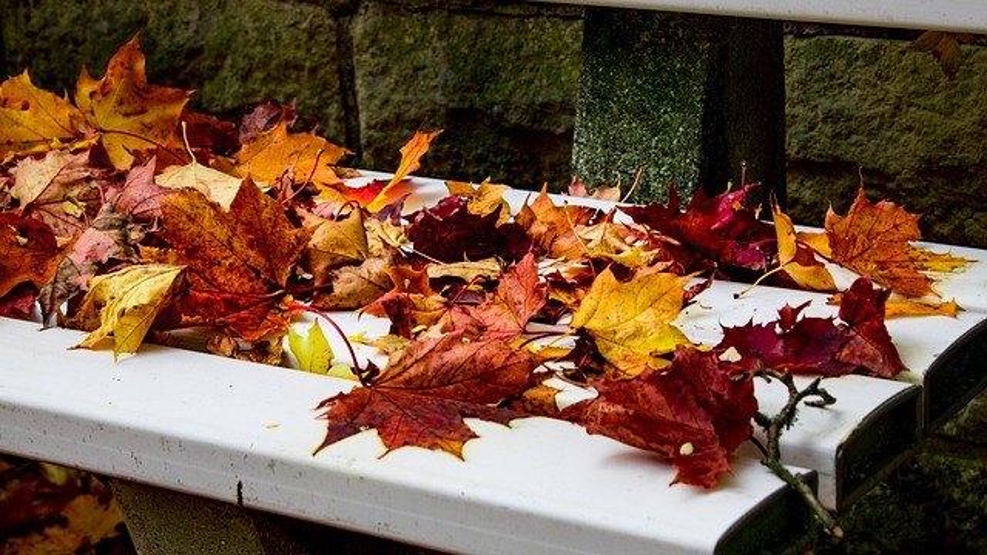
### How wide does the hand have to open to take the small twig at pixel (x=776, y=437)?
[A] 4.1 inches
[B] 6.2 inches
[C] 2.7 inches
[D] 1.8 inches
[D]

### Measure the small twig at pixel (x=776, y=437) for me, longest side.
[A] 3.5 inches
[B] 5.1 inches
[A]

